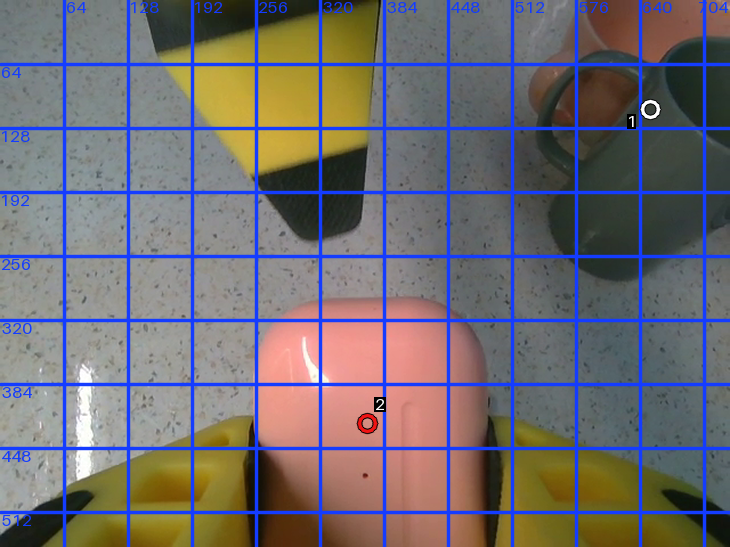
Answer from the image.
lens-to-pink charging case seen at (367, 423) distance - 76 mm
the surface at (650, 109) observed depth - 201 mm
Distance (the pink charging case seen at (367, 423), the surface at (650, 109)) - 206 mm
